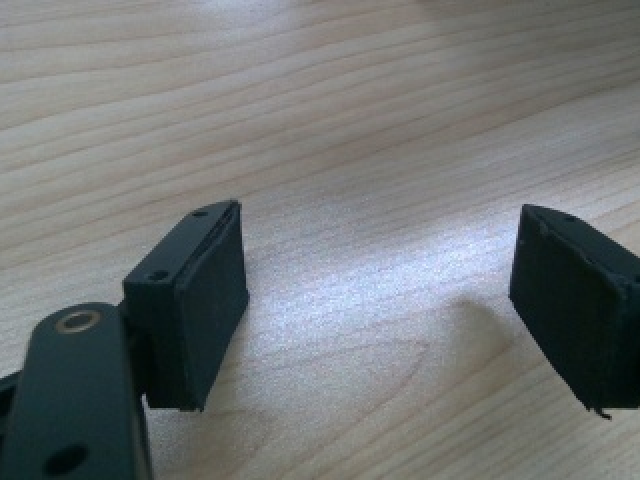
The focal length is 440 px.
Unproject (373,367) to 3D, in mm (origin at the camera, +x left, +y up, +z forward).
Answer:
(-13, -30, 101)

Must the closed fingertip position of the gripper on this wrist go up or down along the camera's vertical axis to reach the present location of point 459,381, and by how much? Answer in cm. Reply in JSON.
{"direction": "down", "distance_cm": 3.8}

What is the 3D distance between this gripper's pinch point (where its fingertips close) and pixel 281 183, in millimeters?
31

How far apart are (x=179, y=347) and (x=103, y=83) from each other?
103 millimetres

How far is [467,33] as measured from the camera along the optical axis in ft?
0.521

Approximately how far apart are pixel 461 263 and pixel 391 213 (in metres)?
0.023

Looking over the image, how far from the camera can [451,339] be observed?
0.344 ft

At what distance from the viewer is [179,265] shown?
0.070 meters

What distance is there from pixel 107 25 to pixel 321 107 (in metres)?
0.077

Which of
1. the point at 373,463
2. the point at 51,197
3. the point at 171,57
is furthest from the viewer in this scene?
the point at 171,57

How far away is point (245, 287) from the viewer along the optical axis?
0.105m

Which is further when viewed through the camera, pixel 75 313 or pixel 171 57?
pixel 171 57

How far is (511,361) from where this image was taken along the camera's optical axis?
103 millimetres

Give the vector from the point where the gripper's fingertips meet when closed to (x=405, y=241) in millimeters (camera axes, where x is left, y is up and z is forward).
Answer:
(-10, -5, 10)

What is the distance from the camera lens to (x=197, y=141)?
128 mm

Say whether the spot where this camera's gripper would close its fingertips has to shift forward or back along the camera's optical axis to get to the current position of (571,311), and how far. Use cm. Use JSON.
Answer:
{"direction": "back", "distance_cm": 3.1}

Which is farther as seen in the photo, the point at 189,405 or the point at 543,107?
the point at 543,107

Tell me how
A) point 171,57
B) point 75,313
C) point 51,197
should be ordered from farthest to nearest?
point 171,57
point 51,197
point 75,313

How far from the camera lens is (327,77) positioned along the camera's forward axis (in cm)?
14.4

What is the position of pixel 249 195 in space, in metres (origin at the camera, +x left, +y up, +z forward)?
(0.019, 0.012, 0.121)

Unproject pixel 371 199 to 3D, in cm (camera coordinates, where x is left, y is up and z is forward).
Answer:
(-1.5, 1.2, 12.3)

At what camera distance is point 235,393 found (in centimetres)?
9.7

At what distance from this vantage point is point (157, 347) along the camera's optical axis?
0.069m

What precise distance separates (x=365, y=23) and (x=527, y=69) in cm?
6.1

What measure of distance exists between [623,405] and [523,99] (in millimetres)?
109

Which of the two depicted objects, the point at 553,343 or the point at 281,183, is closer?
the point at 553,343

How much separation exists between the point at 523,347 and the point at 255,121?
9.8 centimetres
